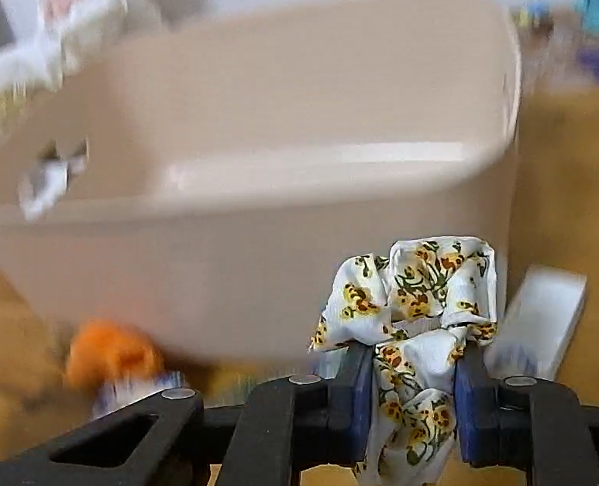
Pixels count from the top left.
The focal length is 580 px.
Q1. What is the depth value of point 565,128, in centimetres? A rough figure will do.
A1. 38 centimetres

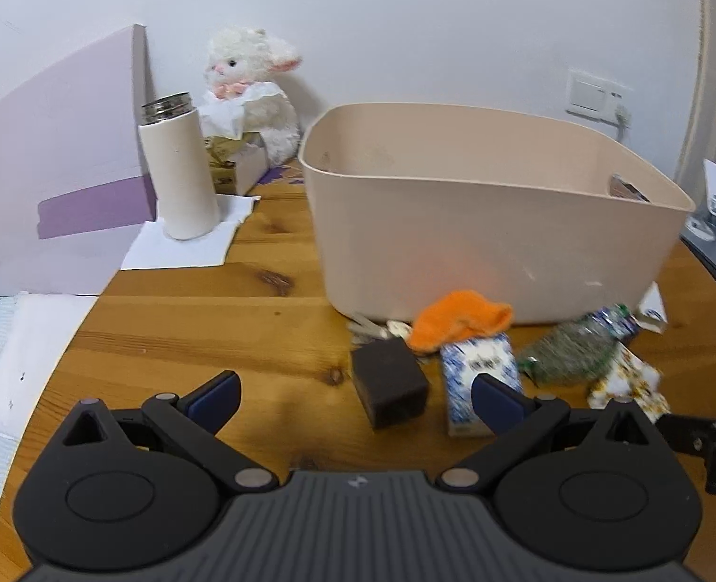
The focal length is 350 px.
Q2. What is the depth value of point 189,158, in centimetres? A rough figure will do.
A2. 30 centimetres

